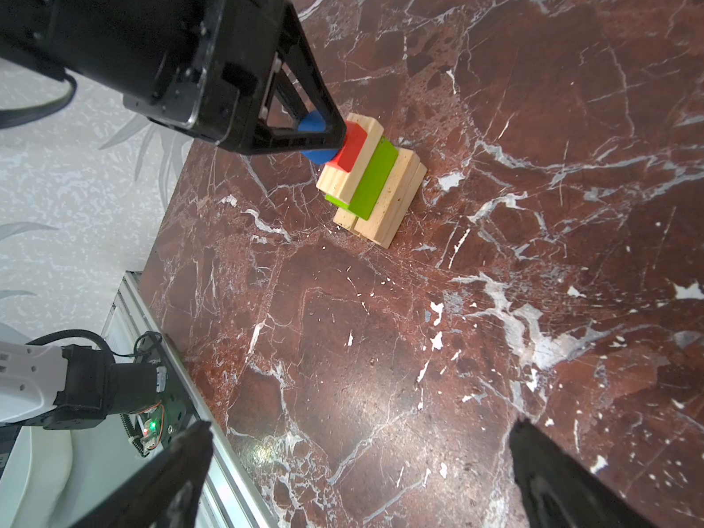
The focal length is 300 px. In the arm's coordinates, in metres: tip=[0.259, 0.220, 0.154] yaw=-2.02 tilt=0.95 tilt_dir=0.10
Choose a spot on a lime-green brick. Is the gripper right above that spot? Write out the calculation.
Lime-green brick: pixel (385, 155)
Going straight down, the gripper lands at: (478, 395)
Gap right in the image ~ -0.040 m
Gap up in the image ~ 0.171 m
Image right, in the arm's axes = (cos(yaw), sin(yaw)) = (cos(-2.02), sin(-2.02)) = (-0.434, -0.901)
Image up, in the arm's axes = (-sin(yaw), cos(yaw)) = (0.901, -0.434)
Move = gap right * image right + gap up * image up = -0.040 * (-0.434, -0.901) + 0.171 * (0.901, -0.434) = (0.171, -0.038) m
Target = tip + move = (0.259, 0.220) + (0.171, -0.038) = (0.430, 0.182) m
Length of the move = sqrt(0.171**2 + (-0.038)**2) = 0.175 m
Lined up (within 0.02 m)? 0.175 >= 0.02, so no
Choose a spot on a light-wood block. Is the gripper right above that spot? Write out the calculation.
Light-wood block: pixel (373, 229)
Going straight down, the gripper lands at: (478, 395)
Gap right in the image ~ -0.063 m
Gap up in the image ~ 0.121 m
Image right, in the arm's axes = (cos(yaw), sin(yaw)) = (cos(-2.02), sin(-2.02)) = (-0.434, -0.901)
Image up, in the arm's axes = (-sin(yaw), cos(yaw)) = (0.901, -0.434)
Move = gap right * image right + gap up * image up = -0.063 * (-0.434, -0.901) + 0.121 * (0.901, -0.434) = (0.136, 0.004) m
Target = tip + move = (0.259, 0.220) + (0.136, 0.004) = (0.395, 0.224) m
Length of the move = sqrt(0.136**2 + 0.004**2) = 0.136 m
Lined up (within 0.02 m)? 0.136 >= 0.02, so no
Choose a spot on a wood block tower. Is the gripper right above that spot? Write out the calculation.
Wood block tower: pixel (370, 180)
Going straight down, the gripper lands at: (478, 395)
Gap right in the image ~ -0.053 m
Gap up in the image ~ 0.151 m
Image right, in the arm's axes = (cos(yaw), sin(yaw)) = (cos(-2.02), sin(-2.02)) = (-0.434, -0.901)
Image up, in the arm's axes = (-sin(yaw), cos(yaw)) = (0.901, -0.434)
Move = gap right * image right + gap up * image up = -0.053 * (-0.434, -0.901) + 0.151 * (0.901, -0.434) = (0.159, -0.018) m
Target = tip + move = (0.259, 0.220) + (0.159, -0.018) = (0.418, 0.202) m
Length of the move = sqrt(0.159**2 + (-0.018)**2) = 0.160 m
Lined up (within 0.02 m)? 0.160 >= 0.02, so no
